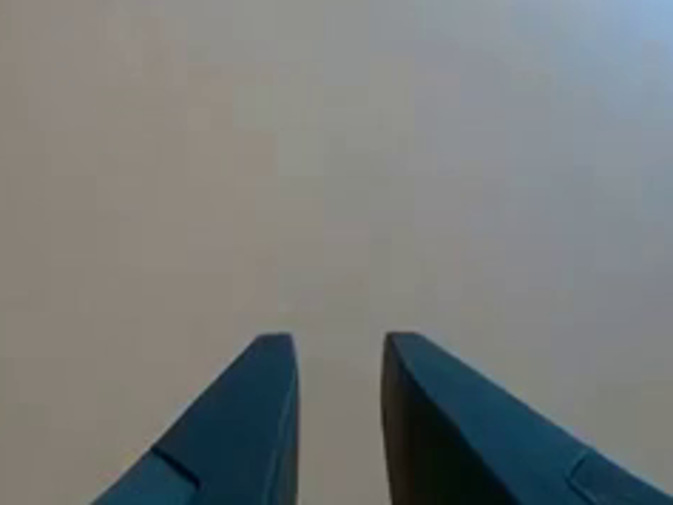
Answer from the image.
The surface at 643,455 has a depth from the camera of 0.23 metres.
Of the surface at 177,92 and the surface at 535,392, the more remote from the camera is the surface at 177,92.
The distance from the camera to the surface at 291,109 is 0.28 metres.
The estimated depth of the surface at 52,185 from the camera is 0.25 metres.
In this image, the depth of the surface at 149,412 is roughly 0.21 metres.
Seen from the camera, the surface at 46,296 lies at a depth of 0.22 metres.
